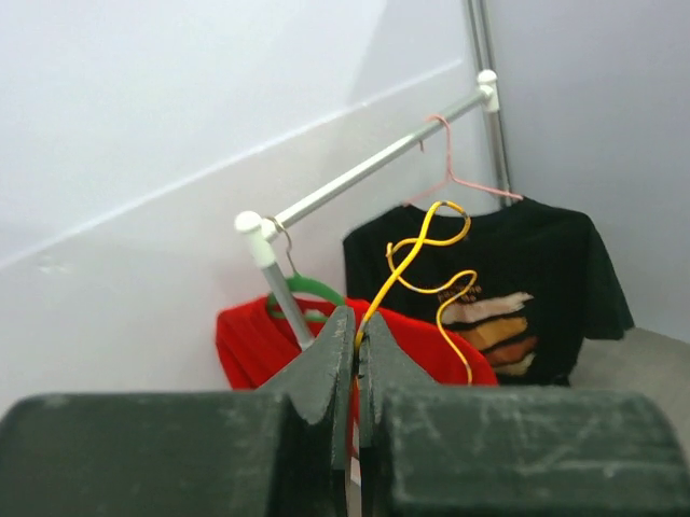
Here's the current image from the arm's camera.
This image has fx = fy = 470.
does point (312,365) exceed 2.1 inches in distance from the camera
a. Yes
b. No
a
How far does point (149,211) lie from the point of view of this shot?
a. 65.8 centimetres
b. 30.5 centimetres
a
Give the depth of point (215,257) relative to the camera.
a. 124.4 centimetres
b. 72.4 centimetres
b
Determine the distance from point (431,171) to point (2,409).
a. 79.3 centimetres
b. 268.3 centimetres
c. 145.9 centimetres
a
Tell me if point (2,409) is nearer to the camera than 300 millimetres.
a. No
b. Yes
a
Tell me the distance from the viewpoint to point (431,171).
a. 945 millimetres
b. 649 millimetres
a
